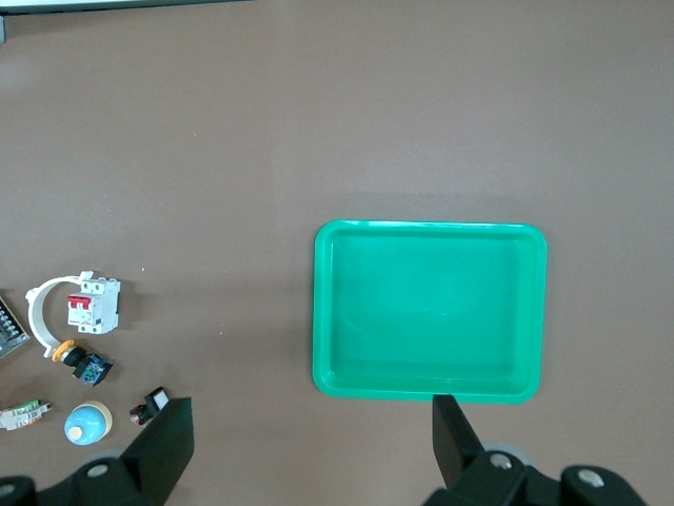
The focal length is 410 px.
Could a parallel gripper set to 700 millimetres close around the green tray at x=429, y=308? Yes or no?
Yes
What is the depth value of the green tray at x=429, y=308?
Around 61.3 centimetres
